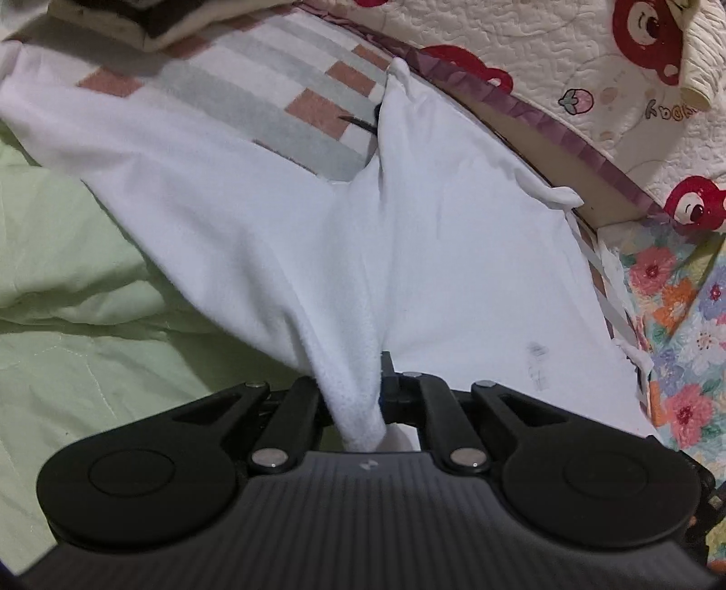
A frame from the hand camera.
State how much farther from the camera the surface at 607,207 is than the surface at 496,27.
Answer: 8.2 in.
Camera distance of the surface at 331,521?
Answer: 1.7 in.
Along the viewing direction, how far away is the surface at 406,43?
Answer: 20.9 in.
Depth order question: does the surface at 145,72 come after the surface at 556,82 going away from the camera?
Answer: No.
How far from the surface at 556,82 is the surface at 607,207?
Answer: 13.7 in.
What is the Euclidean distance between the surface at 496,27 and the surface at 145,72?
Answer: 23.0 in.
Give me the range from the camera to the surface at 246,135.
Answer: 10.4 in.
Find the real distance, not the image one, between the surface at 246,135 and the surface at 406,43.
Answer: 18.4 in.
